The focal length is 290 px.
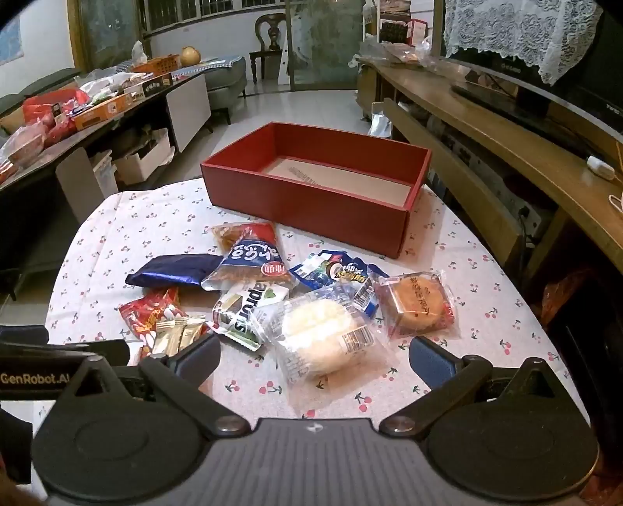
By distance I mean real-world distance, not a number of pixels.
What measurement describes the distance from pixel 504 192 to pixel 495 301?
193 mm

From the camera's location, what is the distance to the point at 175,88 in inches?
35.95

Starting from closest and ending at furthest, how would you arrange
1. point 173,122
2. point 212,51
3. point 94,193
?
1. point 94,193
2. point 173,122
3. point 212,51

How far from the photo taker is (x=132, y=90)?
0.676 metres

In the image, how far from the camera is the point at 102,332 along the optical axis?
0.838 feet

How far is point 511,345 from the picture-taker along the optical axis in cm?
24.1

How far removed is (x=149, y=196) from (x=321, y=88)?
243.4 cm

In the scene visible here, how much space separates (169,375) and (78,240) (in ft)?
1.462

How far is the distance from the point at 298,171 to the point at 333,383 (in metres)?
0.356

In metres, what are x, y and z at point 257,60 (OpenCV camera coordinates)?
(-0.680, -2.521, 2.742)

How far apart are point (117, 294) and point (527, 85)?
83.8 cm

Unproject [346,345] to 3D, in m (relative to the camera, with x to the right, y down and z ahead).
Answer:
(0.024, 0.054, 0.211)

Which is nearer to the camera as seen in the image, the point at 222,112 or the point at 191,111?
the point at 191,111

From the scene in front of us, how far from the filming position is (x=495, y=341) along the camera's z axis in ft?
0.806

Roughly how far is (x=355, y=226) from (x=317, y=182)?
156 millimetres

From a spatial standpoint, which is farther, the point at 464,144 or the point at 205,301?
the point at 464,144

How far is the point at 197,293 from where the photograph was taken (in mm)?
296

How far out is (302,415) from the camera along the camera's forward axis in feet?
0.690

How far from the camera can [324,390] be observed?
0.224 m

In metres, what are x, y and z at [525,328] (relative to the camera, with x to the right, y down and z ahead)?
(0.230, 0.061, 0.253)

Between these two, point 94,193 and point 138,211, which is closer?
point 138,211

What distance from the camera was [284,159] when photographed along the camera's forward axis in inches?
19.89

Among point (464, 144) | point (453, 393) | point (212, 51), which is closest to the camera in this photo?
point (453, 393)
